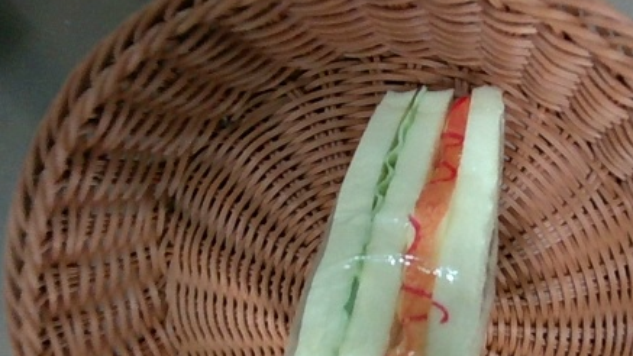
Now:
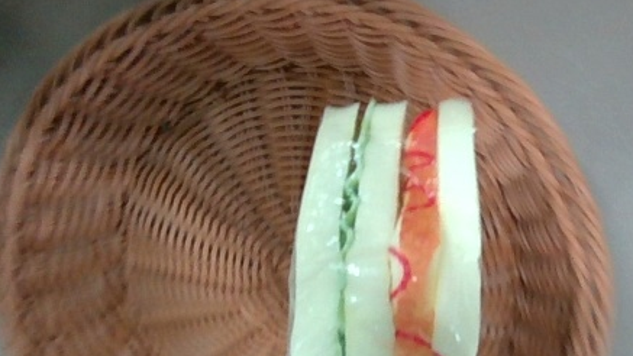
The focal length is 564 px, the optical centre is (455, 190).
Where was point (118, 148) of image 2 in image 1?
[169, 144]
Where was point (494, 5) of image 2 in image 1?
out of view
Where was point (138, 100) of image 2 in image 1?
[198, 88]
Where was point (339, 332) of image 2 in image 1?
moved
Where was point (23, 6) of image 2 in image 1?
out of view
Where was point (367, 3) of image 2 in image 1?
out of view
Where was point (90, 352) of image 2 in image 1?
out of view
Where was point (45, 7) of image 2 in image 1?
out of view
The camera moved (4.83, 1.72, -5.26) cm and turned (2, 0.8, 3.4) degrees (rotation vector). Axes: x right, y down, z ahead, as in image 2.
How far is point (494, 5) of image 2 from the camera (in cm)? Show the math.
Same point in image 1: out of view, so can't triangulate
Estimated depth ≈ 27.6 cm
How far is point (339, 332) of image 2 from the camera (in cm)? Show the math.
Same point in image 1: it moved, so can't triangulate
Estimated depth ≈ 12.0 cm
